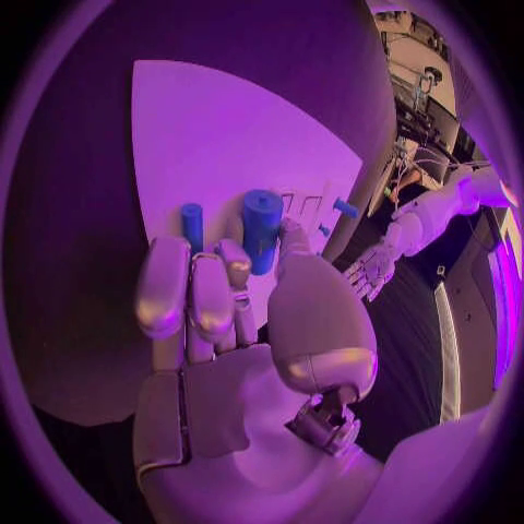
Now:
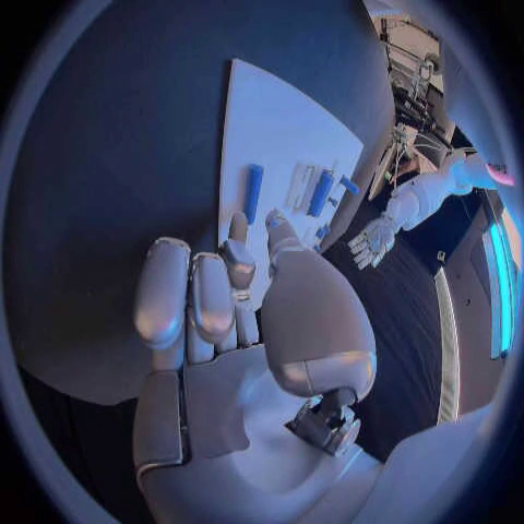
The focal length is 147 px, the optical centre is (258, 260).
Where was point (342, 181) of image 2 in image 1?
[336, 205]
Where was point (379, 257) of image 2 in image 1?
[376, 289]
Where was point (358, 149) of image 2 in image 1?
[356, 166]
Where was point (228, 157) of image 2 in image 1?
[152, 201]
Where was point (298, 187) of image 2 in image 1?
hidden
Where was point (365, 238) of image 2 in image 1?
[361, 266]
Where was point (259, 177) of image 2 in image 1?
[196, 225]
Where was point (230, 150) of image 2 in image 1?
[153, 190]
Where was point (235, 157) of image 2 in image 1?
[163, 199]
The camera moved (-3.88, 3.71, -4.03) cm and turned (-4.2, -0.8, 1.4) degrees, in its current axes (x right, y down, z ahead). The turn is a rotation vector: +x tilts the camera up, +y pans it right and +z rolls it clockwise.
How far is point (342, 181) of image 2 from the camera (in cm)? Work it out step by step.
Match in image 1: (336, 205)
Lens distortion: too large to triangulate
Depth ≈ 27.6 cm
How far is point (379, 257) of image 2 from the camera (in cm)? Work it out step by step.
Match in image 1: (376, 289)
Lens distortion: too large to triangulate
Depth ≈ 36.2 cm
